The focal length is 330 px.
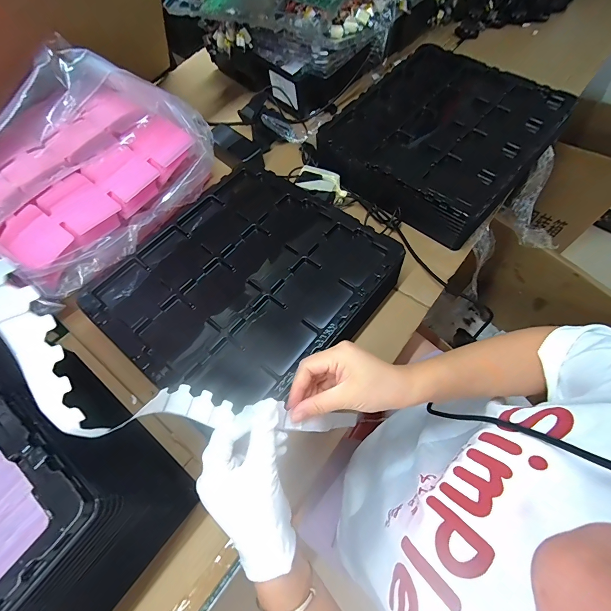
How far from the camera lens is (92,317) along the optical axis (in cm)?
48.0

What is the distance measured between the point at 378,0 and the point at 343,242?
536 mm

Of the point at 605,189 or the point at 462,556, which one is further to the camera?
the point at 605,189

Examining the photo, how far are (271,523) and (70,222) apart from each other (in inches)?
19.16

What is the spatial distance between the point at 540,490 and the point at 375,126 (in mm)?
617

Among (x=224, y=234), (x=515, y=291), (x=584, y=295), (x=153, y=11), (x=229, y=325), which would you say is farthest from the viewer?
(x=515, y=291)

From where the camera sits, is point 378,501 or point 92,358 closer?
point 378,501

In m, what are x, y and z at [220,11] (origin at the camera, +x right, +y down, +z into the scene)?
(-0.162, -0.564, 0.636)

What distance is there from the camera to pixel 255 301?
1.576 feet

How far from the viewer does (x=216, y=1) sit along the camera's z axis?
0.672 m

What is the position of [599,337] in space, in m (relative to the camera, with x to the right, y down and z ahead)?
(0.308, 0.033, 0.347)

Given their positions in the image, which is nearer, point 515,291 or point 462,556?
point 462,556

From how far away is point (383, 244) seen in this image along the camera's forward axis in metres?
0.503

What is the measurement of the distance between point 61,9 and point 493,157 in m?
0.828

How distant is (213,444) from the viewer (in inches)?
11.75

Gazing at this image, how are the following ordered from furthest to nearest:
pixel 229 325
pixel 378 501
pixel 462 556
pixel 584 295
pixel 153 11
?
pixel 584 295
pixel 153 11
pixel 229 325
pixel 378 501
pixel 462 556

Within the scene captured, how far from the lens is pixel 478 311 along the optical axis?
4.066ft

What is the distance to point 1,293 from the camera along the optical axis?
0.195 meters

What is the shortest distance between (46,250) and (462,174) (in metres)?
0.656

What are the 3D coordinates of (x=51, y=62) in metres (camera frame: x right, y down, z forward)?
(-0.404, -0.386, 0.527)

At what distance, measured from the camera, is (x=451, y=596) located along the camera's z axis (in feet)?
0.755

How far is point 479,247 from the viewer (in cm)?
60.6

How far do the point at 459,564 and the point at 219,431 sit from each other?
21.1 cm
